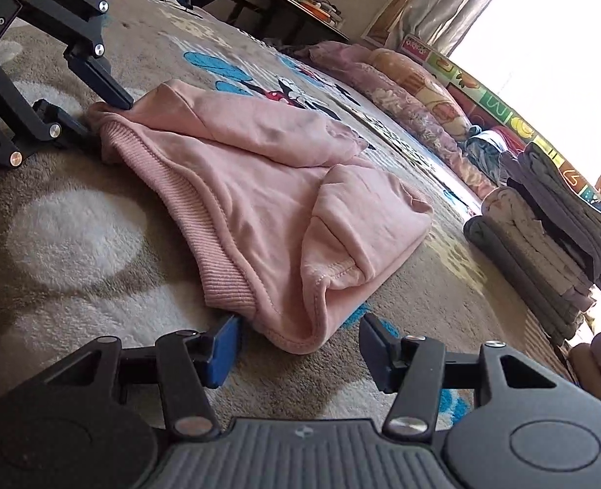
The spot at (x=178, y=74) closer than the spot at (x=276, y=174)? (yes/no) -> No.
What is the distance between the camera and the sweatshirt at (x=255, y=177)? Don't guess: give 'can't see it' if it isn't shown. -> Looks like 24.8 centimeters.
